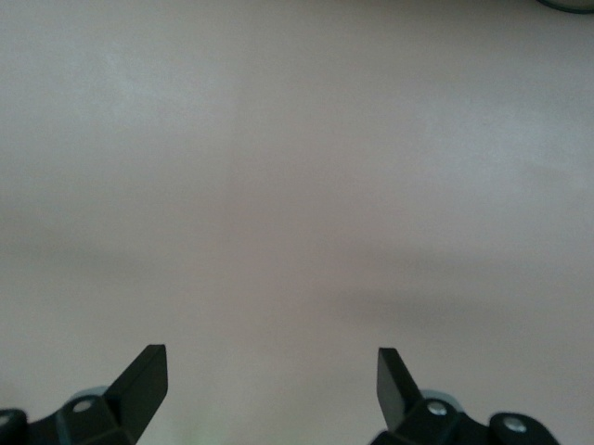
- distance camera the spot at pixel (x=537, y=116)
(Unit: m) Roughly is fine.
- Approximately 0.56 metres.
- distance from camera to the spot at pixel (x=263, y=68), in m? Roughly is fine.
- Approximately 0.54 metres.
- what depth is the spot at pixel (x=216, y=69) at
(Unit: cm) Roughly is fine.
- Approximately 53 centimetres.
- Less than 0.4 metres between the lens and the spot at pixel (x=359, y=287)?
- No.
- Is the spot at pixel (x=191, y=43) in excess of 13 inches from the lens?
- Yes.
